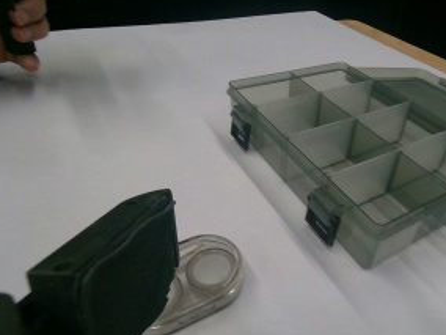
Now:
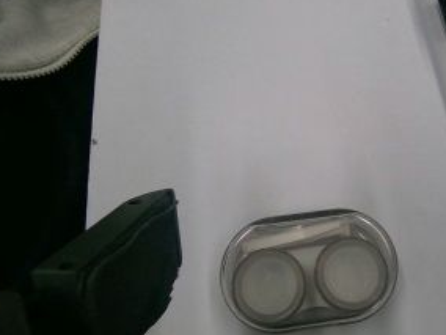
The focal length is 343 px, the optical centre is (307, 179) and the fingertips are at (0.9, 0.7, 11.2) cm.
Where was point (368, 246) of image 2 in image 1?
[219, 251]
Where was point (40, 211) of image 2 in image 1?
out of view
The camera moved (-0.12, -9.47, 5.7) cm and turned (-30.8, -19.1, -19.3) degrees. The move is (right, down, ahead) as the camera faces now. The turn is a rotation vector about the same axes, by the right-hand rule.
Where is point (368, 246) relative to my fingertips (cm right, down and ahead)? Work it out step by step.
Same point in image 1: (219, 251)
Lens distortion: small
Corrected for the turn = (219, 251) rotated by (30.8, 19.1, 19.3) degrees = (348, 49)
Parallax in y = 49 − 246 = -197 px
Pixels from centre = 49 − 179 = -130 px
Depth = (focal length × move down − pixels from centre × move ahead) ÷ parallax = (343 × (-9.47) − (-130) × 5.7) ÷ (-197) = (-3248.21 − (-741)) ÷ (-197) = -2507.21 ÷ (-197) = 12.7 cm
Right of the camera = (x − centre x) × depth ÷ focal length = (368 − 307) × 12.7 ÷ 343 = 2.3 cm
Down from the camera = (y − centre y) × depth ÷ focal length = (246 − 179) × 12.7 ÷ 343 = 2.5 cm
Offset = (right, down, depth) − fingertips = (2.3, 2.5, 12.7) − (0.9, 0.7, 11.2) = (1.4, 1.8, 1.5) cm
Between the fingers? no
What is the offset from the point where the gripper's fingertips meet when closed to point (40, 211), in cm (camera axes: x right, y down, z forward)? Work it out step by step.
Same point in image 1: out of view, so can't triangulate
Estimated depth ≈ 19.7 cm
Right of the camera ≈ -15.5 cm
Down from the camera ≈ 1.9 cm
Offset = (right, down, depth) − fingertips = (-15.5, 1.9, 19.7) − (0.9, 0.7, 11.2) = (-16.4, 1.2, 8.5) cm
Between the fingers? no
